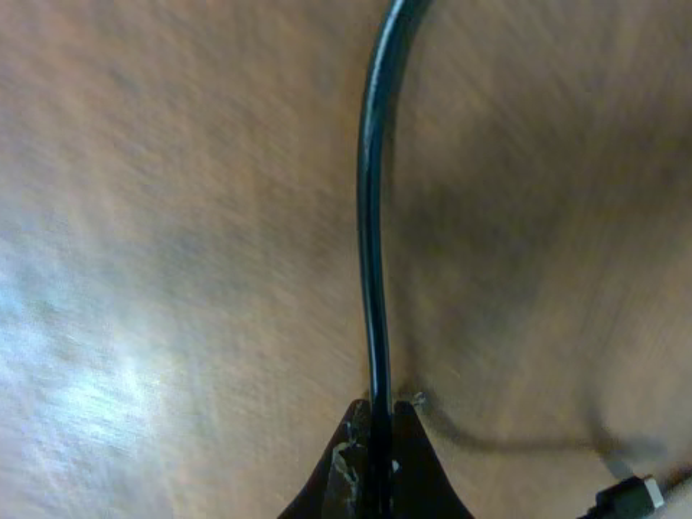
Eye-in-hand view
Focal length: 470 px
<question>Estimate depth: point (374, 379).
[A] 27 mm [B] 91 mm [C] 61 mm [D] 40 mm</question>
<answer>[B]</answer>
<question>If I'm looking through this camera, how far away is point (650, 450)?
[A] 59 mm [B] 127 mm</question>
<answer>[B]</answer>
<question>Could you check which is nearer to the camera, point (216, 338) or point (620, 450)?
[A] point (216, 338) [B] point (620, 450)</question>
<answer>[A]</answer>
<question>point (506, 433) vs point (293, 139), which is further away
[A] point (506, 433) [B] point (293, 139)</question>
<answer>[A]</answer>
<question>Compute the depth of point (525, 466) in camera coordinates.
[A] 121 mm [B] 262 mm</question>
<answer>[A]</answer>
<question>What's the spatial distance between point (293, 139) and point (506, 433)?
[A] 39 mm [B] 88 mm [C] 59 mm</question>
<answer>[B]</answer>
